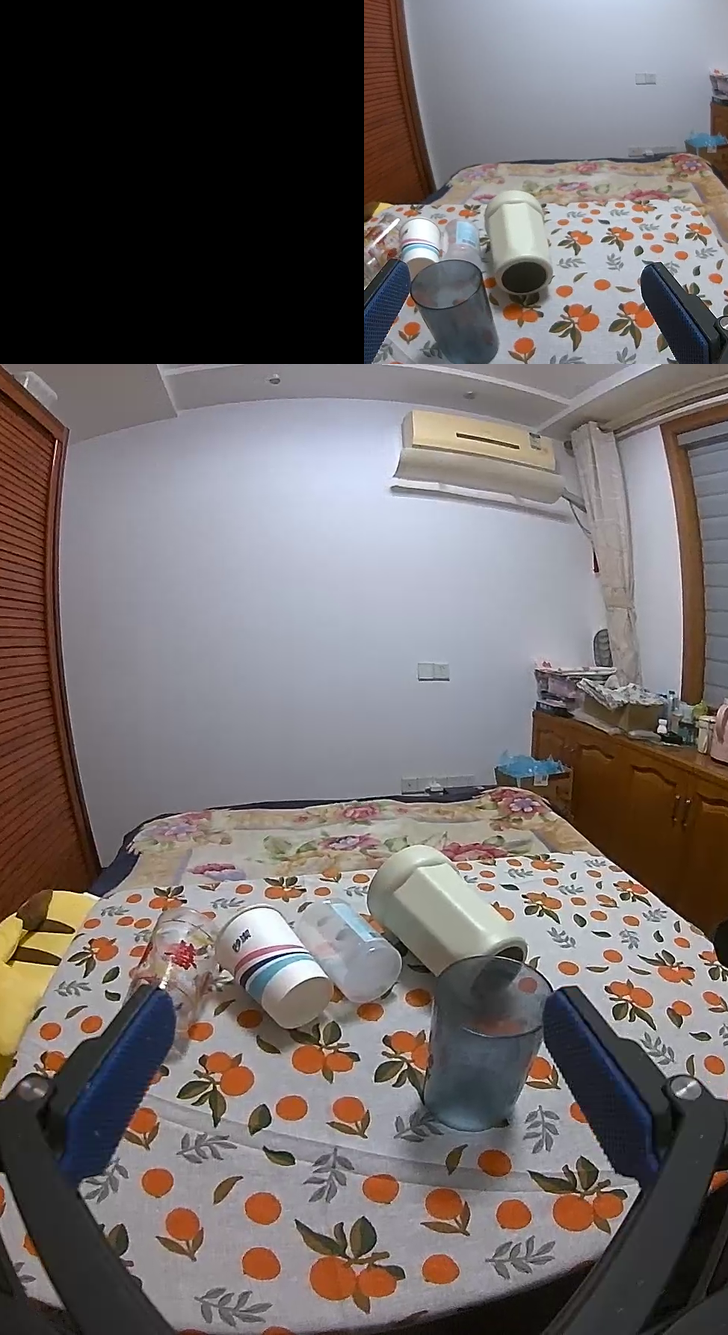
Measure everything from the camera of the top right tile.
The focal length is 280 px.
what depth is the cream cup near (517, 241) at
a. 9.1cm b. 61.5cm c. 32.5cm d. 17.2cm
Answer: c.
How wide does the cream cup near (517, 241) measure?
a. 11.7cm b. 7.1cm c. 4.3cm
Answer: b.
